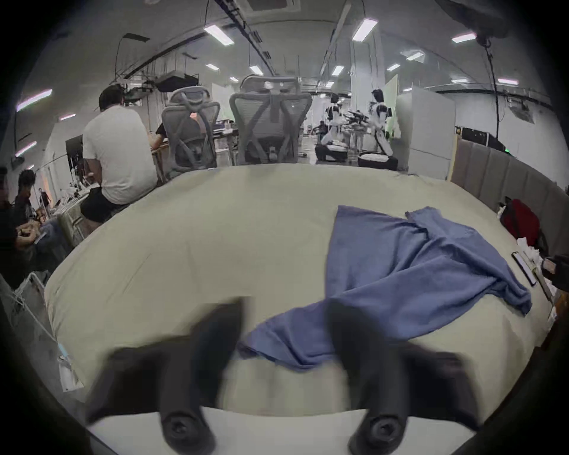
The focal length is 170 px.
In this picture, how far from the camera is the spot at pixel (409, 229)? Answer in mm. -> 332 mm
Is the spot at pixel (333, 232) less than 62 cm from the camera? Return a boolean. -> true
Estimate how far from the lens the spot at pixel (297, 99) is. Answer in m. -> 0.819 m
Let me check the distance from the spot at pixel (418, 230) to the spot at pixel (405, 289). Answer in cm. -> 21.4 cm
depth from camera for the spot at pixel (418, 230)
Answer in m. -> 0.326 m
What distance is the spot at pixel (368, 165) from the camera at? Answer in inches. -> 98.2 in
